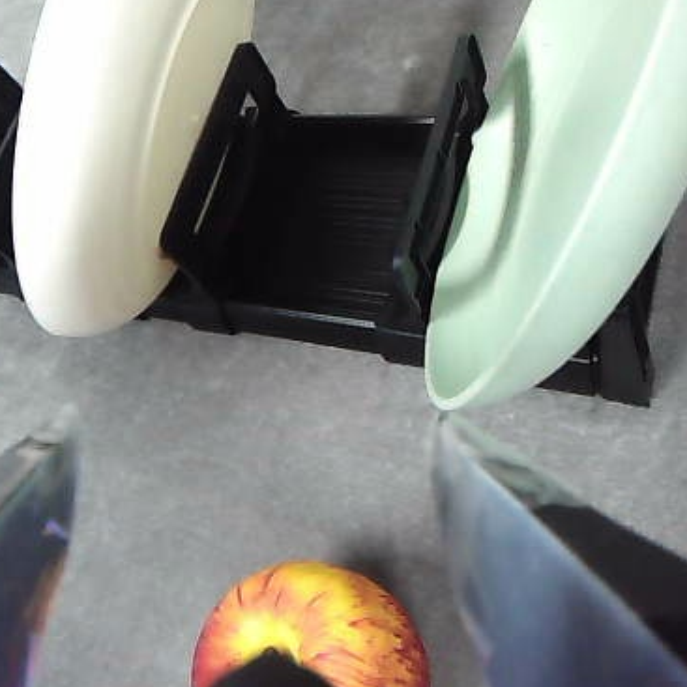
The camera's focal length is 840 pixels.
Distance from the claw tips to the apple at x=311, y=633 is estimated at 0.15 metres.
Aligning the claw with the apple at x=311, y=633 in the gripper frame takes 0.02 metres right and 0.12 metres down.
